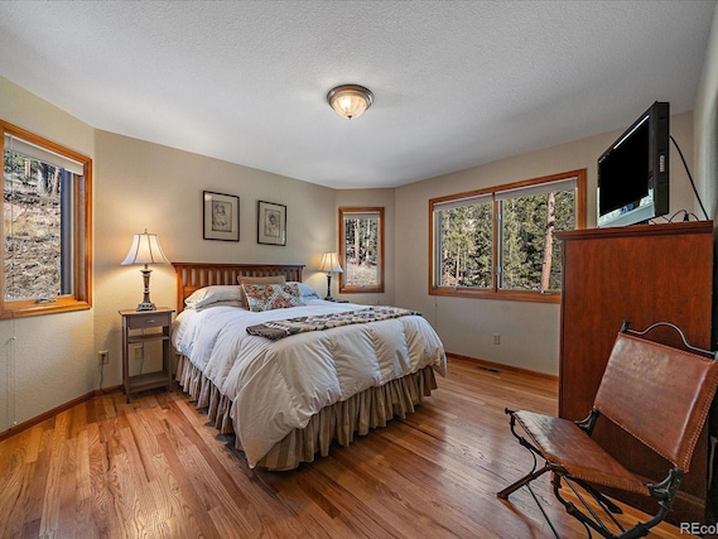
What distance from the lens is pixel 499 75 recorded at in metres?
2.02

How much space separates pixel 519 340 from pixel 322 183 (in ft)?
11.1

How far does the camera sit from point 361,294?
4852 mm

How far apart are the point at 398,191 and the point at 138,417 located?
162 inches

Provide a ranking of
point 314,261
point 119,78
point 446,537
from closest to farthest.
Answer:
point 446,537, point 119,78, point 314,261

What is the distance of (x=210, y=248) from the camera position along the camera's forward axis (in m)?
3.63

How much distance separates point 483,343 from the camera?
3840mm

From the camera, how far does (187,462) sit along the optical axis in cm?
186

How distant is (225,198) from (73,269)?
159 centimetres

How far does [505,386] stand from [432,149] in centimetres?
258

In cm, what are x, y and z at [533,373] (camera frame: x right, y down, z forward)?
(192, 114, 339)

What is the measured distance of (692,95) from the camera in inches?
90.4

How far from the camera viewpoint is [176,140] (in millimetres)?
3118

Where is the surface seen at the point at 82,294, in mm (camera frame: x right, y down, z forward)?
(-2512, 229, 2782)

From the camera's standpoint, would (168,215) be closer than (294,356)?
No

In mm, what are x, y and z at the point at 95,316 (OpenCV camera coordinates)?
(-2456, 434, 2851)

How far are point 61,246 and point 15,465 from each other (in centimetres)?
172

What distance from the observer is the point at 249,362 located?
1800 millimetres

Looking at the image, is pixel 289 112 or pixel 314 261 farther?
pixel 314 261

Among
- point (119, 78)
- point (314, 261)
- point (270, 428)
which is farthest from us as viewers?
point (314, 261)

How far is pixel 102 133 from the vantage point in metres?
2.89

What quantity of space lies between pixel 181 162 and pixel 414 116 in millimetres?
2552

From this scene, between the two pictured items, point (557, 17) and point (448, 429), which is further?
point (448, 429)
